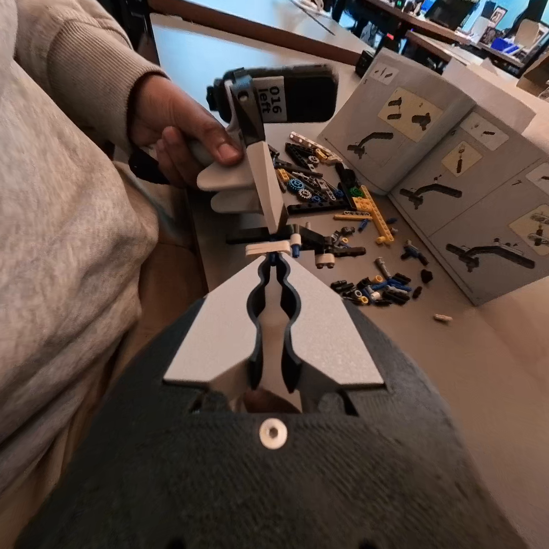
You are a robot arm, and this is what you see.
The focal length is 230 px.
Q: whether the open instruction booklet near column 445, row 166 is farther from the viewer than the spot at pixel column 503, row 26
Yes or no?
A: no
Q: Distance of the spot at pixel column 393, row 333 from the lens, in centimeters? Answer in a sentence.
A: From where the picture was taken, the spot at pixel column 393, row 333 is about 21.0 cm away.
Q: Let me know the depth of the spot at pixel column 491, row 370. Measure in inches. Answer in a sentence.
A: Along the camera's viewing axis, the spot at pixel column 491, row 370 is 8.4 in out.
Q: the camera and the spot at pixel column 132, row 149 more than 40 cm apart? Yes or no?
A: no
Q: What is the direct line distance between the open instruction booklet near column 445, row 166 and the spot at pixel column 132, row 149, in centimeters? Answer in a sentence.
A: The direct distance between the open instruction booklet near column 445, row 166 and the spot at pixel column 132, row 149 works out to 35.1 cm.
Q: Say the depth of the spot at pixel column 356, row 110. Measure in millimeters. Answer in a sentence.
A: The distance from the camera to the spot at pixel column 356, row 110 is 345 mm.
